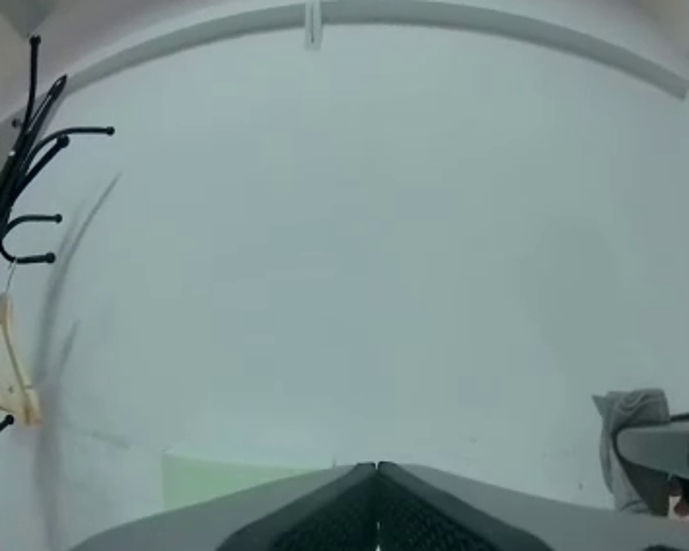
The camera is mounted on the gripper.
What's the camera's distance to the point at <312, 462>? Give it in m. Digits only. 0.383
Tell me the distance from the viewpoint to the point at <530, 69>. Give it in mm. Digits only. 625
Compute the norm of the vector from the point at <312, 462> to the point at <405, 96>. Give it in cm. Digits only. 73.2
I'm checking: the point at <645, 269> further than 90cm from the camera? no
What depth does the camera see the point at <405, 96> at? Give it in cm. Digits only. 60.5
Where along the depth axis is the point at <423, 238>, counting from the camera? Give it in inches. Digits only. 19.1
